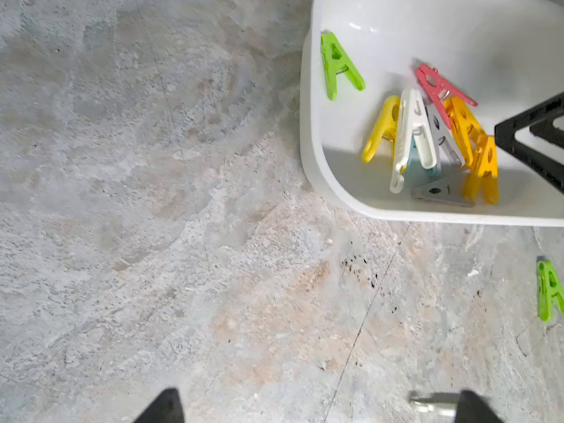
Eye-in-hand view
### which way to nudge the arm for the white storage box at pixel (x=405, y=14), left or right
right

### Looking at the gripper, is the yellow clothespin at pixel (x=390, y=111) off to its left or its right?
right

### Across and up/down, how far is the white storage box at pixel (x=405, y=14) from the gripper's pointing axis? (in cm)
right: 7.0 / up: 6.0

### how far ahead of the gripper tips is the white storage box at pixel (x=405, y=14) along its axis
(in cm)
27.4

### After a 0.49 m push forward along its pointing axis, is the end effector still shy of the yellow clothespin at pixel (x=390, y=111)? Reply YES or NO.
NO

